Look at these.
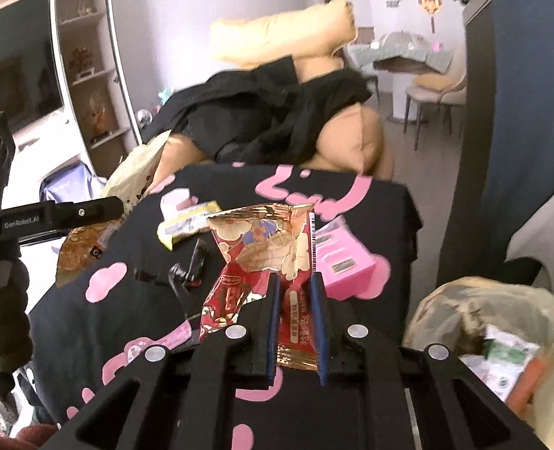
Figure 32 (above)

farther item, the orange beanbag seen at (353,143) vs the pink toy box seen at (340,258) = the orange beanbag
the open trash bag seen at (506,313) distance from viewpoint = 207 millimeters
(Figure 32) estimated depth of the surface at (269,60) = 922 millimeters
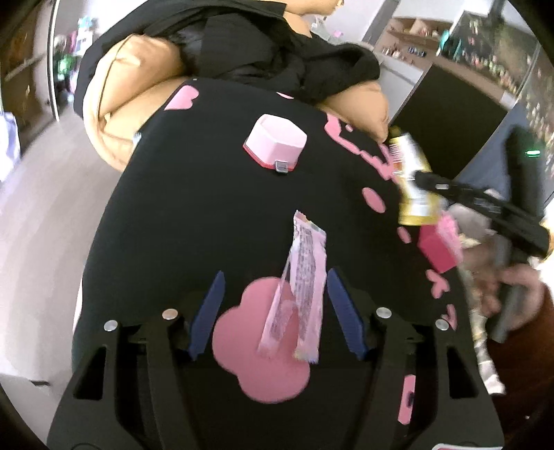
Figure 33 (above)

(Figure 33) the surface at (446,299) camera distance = 233 millimeters
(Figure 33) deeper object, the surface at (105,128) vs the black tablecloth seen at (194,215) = the surface at (105,128)
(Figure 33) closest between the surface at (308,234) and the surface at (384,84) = the surface at (308,234)
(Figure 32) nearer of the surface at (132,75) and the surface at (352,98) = the surface at (352,98)
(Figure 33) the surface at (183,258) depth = 133 millimeters
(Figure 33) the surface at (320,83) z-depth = 439 millimeters
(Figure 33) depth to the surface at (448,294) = 243 millimeters
